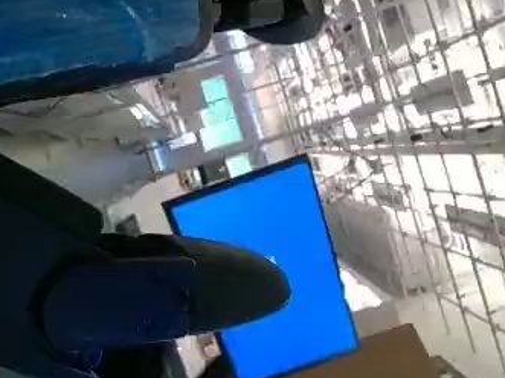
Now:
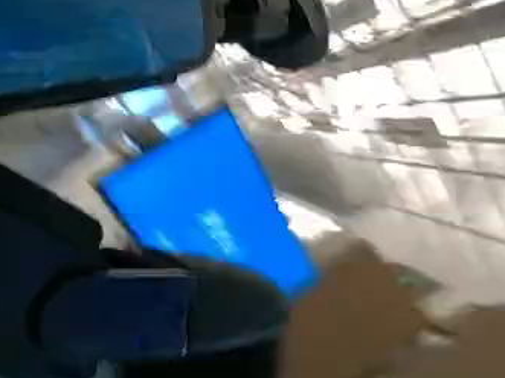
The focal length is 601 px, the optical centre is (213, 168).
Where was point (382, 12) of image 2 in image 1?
[476, 102]
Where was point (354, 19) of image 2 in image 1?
[446, 103]
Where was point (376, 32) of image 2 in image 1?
[465, 120]
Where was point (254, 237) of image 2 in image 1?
[305, 293]
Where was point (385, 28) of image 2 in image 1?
[476, 118]
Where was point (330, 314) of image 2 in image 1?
out of view
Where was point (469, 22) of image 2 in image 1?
out of view
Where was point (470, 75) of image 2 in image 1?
out of view
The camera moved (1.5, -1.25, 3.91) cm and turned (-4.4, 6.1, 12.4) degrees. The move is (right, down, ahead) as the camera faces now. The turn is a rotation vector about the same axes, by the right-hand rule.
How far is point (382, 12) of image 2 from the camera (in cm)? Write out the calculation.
Match in image 1: (476, 102)
Lens distortion: small
Without the rotation = (476, 102) rotated by (4.4, -6.1, -12.4) degrees = (382, 11)
Shift in y = 11 − 12 = -1 px, too small to triangulate
Estimated depth ≈ 420.3 cm
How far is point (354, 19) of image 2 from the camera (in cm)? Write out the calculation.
Match in image 1: (446, 103)
Lens distortion: small
Without the rotation = (446, 103) rotated by (4.4, -6.1, -12.4) degrees = (355, 18)
Shift in x = 355 − 354 = 1 px, too small to triangulate
Estimated depth ≈ 457.7 cm
